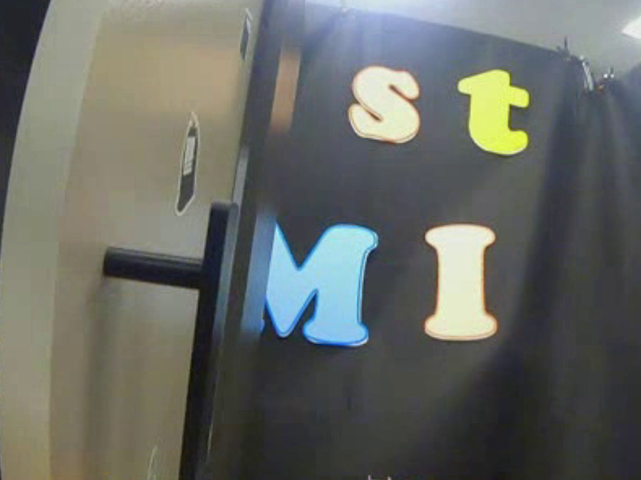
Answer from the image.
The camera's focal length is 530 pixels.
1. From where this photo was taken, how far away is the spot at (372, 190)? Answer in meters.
1.165
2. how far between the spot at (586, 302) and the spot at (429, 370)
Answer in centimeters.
36.9
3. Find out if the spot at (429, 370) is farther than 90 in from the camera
Nope.
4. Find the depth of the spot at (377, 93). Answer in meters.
1.302
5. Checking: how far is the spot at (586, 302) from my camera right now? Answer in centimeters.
97.1
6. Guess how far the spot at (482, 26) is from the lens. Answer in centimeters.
156.7
